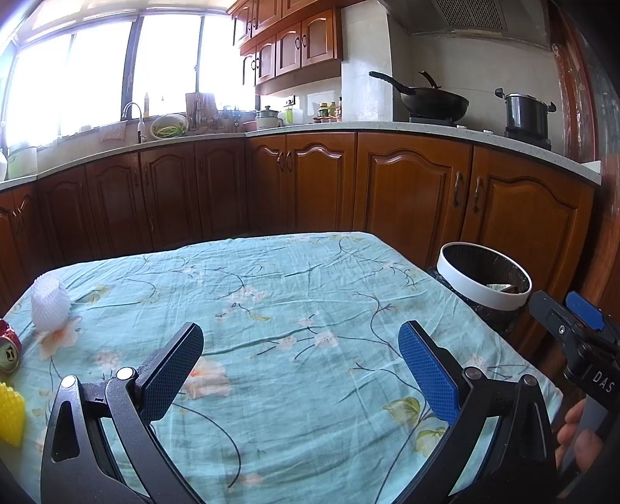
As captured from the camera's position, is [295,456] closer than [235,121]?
Yes

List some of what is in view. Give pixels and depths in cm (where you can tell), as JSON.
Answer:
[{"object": "crushed red can", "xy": [9, 346]}, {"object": "white foam fruit net", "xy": [49, 301]}, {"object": "floral-clothed table", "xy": [310, 295], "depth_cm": 31.9}]

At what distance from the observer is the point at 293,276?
1.187ft

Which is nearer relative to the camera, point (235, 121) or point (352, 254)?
point (352, 254)

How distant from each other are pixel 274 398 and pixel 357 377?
0.253 feet

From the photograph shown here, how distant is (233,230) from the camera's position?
162.6cm

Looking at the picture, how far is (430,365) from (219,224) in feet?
5.234

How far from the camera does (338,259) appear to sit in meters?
0.412

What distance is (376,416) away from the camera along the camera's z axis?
15.4 centimetres

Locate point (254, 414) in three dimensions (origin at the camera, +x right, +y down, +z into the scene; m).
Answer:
(-0.035, 0.128, 0.160)

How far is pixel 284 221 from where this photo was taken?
135.2 cm

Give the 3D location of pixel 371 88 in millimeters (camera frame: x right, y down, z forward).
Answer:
(375, -848, 965)

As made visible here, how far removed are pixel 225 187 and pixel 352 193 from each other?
2.964 feet

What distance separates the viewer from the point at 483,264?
1.305ft

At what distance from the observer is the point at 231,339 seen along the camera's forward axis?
9.45 inches

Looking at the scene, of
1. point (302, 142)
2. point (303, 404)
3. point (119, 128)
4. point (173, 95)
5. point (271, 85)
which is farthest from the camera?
point (271, 85)

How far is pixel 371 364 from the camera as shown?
208mm

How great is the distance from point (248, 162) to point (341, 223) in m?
0.826
